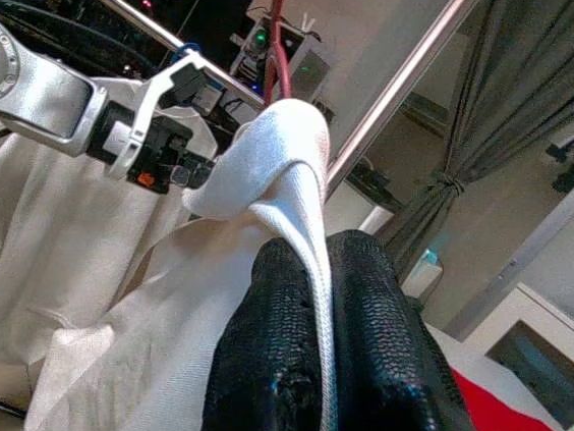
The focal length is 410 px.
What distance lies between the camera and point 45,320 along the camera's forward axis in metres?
0.758

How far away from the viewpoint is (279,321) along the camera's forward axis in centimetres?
6.1

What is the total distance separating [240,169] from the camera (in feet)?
0.346

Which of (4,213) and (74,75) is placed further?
(4,213)

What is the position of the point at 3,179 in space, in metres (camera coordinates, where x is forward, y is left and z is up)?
(0.566, 0.398, 0.050)

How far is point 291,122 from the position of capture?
0.098 metres

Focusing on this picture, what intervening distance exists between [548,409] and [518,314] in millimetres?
240

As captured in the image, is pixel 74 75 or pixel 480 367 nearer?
pixel 74 75

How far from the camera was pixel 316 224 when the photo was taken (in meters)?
0.080

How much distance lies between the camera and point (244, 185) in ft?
0.339

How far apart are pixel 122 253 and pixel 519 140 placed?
1.387 meters

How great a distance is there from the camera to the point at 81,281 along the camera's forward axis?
0.748 meters

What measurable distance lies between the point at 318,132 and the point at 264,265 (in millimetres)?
40

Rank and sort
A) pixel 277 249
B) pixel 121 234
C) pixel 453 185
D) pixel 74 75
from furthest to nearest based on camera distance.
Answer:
pixel 453 185, pixel 121 234, pixel 74 75, pixel 277 249

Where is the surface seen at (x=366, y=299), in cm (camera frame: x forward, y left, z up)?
(6.6, -1.3, -1.3)

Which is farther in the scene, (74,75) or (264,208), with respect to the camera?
(74,75)

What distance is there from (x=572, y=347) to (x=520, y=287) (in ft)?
0.604

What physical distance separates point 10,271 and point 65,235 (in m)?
0.095

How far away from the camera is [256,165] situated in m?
0.099

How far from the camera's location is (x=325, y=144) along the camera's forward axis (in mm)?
101

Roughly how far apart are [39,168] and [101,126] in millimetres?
351

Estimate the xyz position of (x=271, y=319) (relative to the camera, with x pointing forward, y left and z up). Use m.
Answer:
(0.061, 0.002, -0.015)

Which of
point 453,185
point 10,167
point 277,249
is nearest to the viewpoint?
point 277,249
